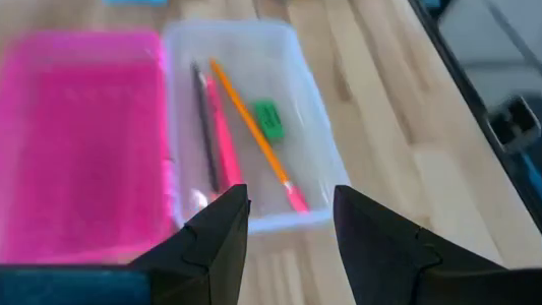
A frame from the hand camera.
From the lens, the orange pencil located at 248,125 is about 303 millimeters away.
The camera depth at the dark pencil located at 205,125 is 302 millimeters.
The offset in depth of the point at 366,116 relative to the point at 111,120 is 49 millimeters.
Out of the point at 385,133 and the pink pen located at 224,146, the one further from the camera is the point at 385,133.
